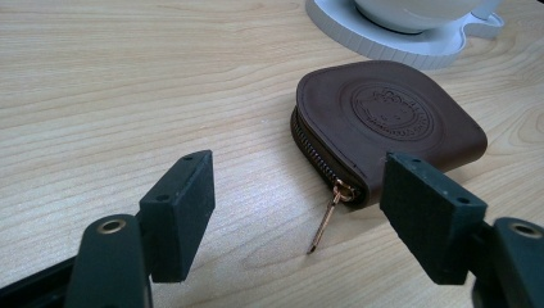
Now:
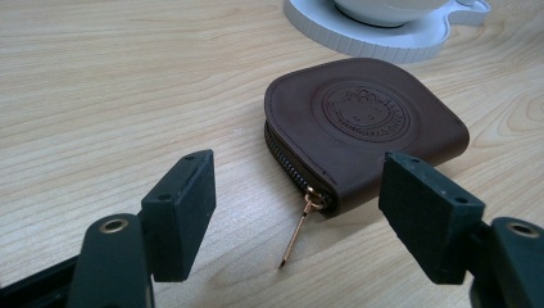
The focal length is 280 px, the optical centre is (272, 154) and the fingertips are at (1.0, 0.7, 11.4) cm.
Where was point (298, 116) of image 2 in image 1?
[328, 111]
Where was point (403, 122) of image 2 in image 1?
[427, 124]
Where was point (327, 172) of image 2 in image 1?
[358, 166]
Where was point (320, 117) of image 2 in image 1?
[349, 113]
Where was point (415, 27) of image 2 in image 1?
[433, 36]
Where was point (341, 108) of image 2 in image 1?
[369, 106]
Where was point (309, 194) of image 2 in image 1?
[338, 186]
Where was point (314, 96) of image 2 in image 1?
[343, 93]
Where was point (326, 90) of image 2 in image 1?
[354, 88]
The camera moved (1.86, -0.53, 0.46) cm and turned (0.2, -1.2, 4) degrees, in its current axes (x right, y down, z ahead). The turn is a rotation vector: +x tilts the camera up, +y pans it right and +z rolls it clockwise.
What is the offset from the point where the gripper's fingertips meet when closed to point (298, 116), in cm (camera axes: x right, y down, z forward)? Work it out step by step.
Match in image 1: (328, 111)
Lens distortion: small
With the camera's turn undone = (328, 111) rotated by (-0.2, 1.2, -4) degrees = (331, 108)
Shift in x = 331 - 298 = 33 px
Pixels from centre = 331 - 272 = 59 px
Depth = (focal length * move right - pixels from centre * move ahead) / shift = (280 * 1.86 - 59 * 0.46) / 33 = (520.8 - 27.14) / 33 = 493.66 / 33 = 15.0 cm
Right of the camera = (x - centre x) * depth / focal length = (298 - 272) * 15.0 / 280 = 1.4 cm
Down from the camera = (y - centre y) * depth / focal length = (116 - 154) * 15.0 / 280 = -2.0 cm
From the fingertips = (right, down, depth) - fingertips = (1.4, -2.0, 15.0) - (1.0, 0.7, 11.4) = (0.4, -2.7, 3.6) cm
Would closing now pinch that exact spot? no
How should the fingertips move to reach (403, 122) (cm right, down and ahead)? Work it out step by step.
Match in image 1: (427, 124)
Lens distortion: small
With the camera's turn undone = (427, 124) rotated by (-0.2, 1.2, -4) degrees = (432, 114)
Shift in x = 432 - 403 = 29 px
Pixels from centre = 432 - 272 = 160 px
Depth = (focal length * move right - pixels from centre * move ahead) / shift = (280 * 1.86 - 160 * 0.46) / 29 = (520.8 - 73.6) / 29 = 447.2 / 29 = 15.4 cm
Right of the camera = (x - centre x) * depth / focal length = (403 - 272) * 15.4 / 280 = 7.2 cm
Down from the camera = (y - centre y) * depth / focal length = (122 - 154) * 15.4 / 280 = -1.8 cm
From the fingertips = (right, down, depth) - fingertips = (7.2, -1.8, 15.4) - (1.0, 0.7, 11.4) = (6.2, -2.5, 4.0) cm
Would closing now pinch that exact spot? no
